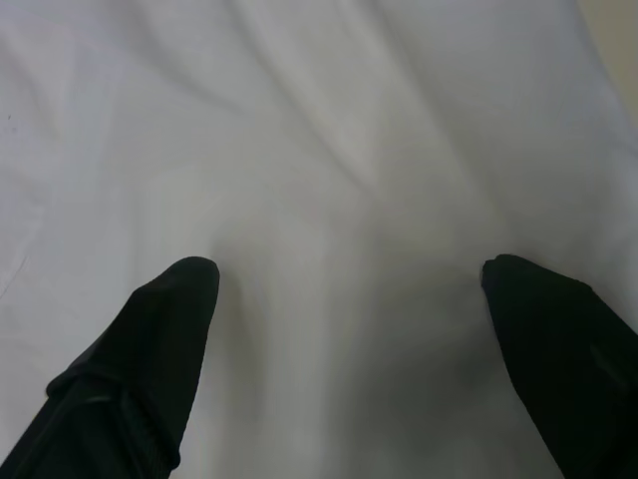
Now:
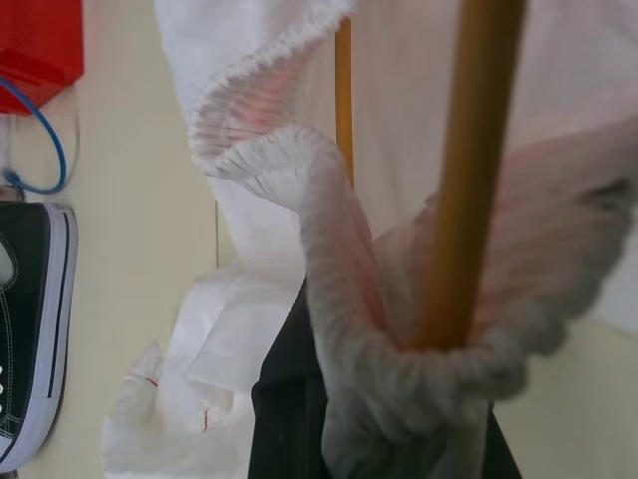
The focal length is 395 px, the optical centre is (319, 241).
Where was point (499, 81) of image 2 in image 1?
moved
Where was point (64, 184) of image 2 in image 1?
out of view
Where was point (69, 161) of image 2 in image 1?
out of view
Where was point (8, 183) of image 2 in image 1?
out of view
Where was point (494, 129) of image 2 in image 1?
moved
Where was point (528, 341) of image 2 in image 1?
on the gripper
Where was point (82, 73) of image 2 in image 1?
out of view
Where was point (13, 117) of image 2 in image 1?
out of view
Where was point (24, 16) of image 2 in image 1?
out of view
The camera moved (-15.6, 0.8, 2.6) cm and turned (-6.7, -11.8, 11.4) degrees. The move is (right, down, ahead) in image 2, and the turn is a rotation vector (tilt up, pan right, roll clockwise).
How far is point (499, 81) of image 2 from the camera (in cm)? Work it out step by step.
Match in image 1: it moved, so can't triangulate
Depth by eye ≈ 7.7 cm
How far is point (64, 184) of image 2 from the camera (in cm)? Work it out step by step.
Match in image 1: out of view, so can't triangulate
Depth by eye ≈ 43.5 cm
